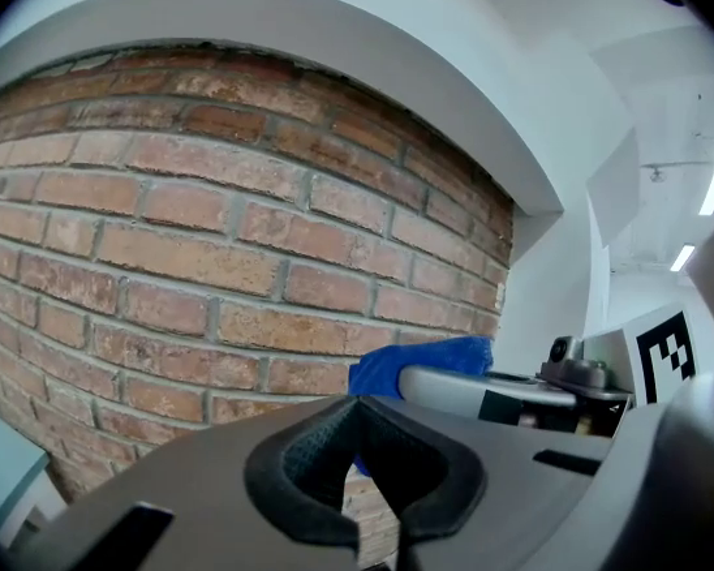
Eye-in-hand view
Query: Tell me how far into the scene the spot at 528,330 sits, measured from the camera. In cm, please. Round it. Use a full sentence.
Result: From where the picture was taken, the spot at 528,330 is about 32 centimetres away.
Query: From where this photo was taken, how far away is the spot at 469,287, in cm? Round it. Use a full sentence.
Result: The spot at 469,287 lies at roughly 42 centimetres from the camera.
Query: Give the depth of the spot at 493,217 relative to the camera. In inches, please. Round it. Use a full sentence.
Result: Seen from the camera, the spot at 493,217 lies at a depth of 18 inches.
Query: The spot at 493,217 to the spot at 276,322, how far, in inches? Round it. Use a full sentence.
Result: The real-world distance between the spot at 493,217 and the spot at 276,322 is approximately 22 inches.
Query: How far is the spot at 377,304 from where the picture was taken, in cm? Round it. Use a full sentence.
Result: Measured from the camera, the spot at 377,304 is 32 centimetres away.
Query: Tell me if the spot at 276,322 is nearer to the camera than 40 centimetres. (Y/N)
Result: Y
